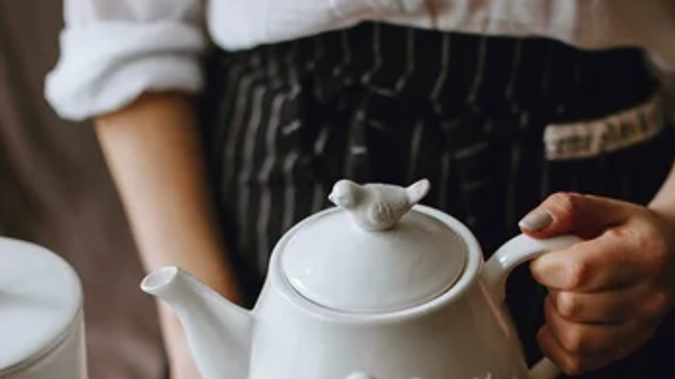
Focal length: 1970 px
**Question:** 50 cm — is the white ceramic teapot at column 372, row 356 closer than that to the camera?
**Answer:** No

**Question:** farther from camera: the black striped apron or the teapot lid at column 374, row 250? Reply in plain English.
**Answer:** The black striped apron, it's more distant.

**Question:** Estimate how far the black striped apron at column 467, row 171 lies from the teapot lid at column 374, row 250 in the physical scene. Reply in plain English.
**Answer:** Estimated: 37 cm.

**Question:** Along the viewing direction, how far away is the surface at column 366, row 111? Reply in plain English.
**Answer:** Roughly 132 cm.

